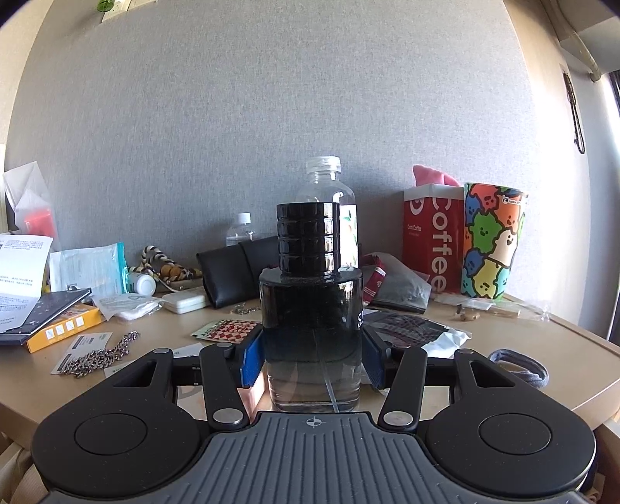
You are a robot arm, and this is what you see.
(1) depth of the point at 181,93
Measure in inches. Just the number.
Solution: 16.6
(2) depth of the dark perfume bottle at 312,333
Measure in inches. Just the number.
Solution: 4.8
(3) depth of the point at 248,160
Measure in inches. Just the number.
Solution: 17.8
